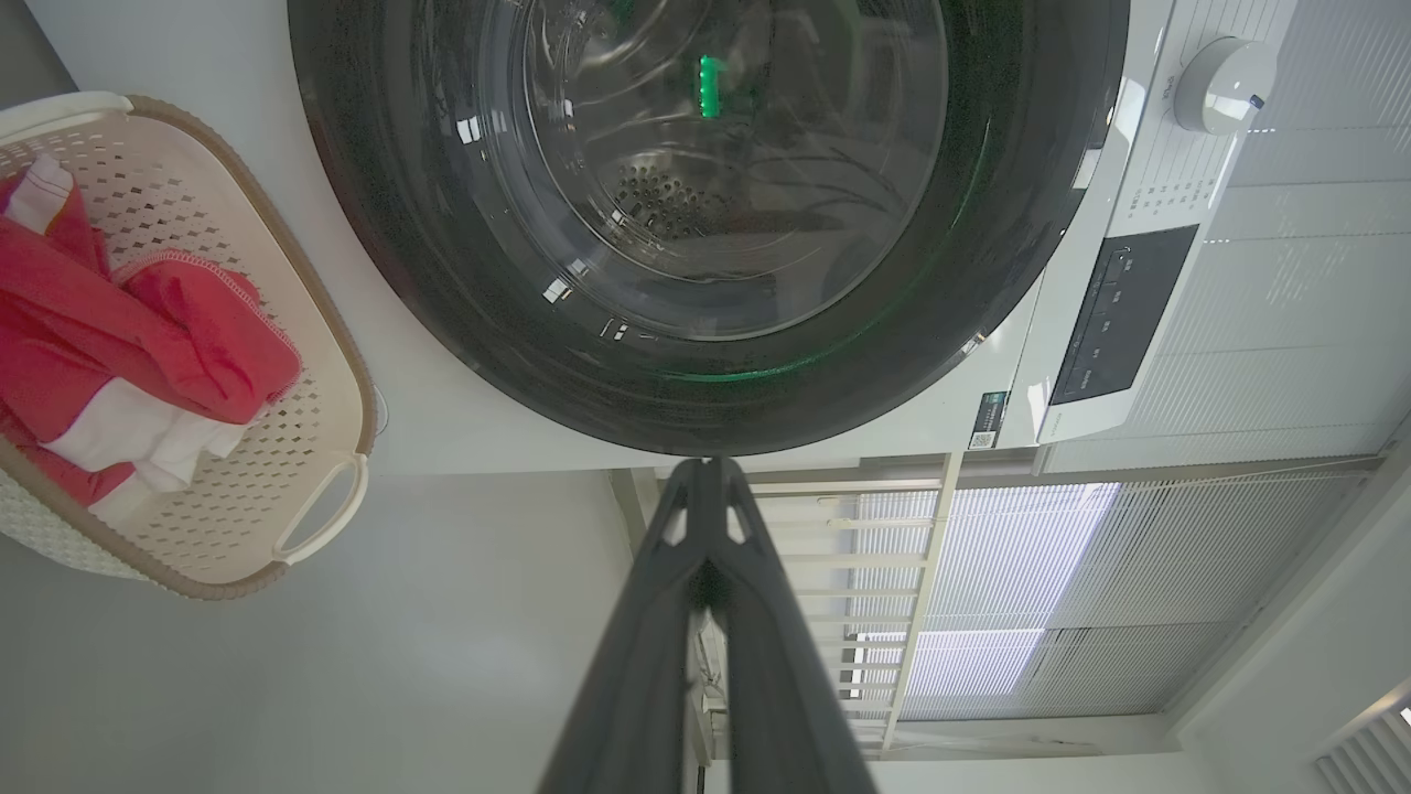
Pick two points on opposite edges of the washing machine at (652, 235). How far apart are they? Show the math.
Real span ≈ 58.5 cm
Endpoints: (357, 235), (1201, 235)
Span in the image = 1201 − 357 = 844 px
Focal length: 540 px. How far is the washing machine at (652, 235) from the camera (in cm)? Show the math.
Distance from the camera = focal length × real span / span in the image = 540 × 58.5 / 844 = 37.4 cm
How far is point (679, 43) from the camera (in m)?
0.352
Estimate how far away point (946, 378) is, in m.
0.439
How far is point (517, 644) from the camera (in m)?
0.972
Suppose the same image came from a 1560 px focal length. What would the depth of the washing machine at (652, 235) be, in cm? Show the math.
Distance from the camera = focal length × real span / span in the image = 1560 × 58.5 / 844 = 108.1 cm
